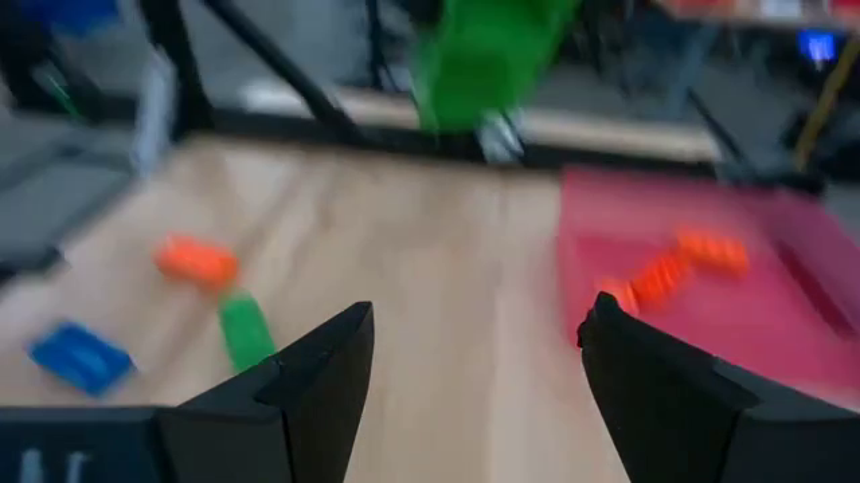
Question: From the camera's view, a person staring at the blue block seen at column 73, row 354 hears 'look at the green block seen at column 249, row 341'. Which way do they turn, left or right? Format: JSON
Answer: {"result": "right"}

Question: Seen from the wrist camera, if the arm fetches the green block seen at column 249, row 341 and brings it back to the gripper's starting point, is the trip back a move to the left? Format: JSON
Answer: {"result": "no"}

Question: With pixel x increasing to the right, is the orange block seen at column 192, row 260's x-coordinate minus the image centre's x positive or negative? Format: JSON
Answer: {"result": "negative"}

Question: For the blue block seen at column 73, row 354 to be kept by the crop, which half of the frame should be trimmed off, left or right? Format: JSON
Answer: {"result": "right"}

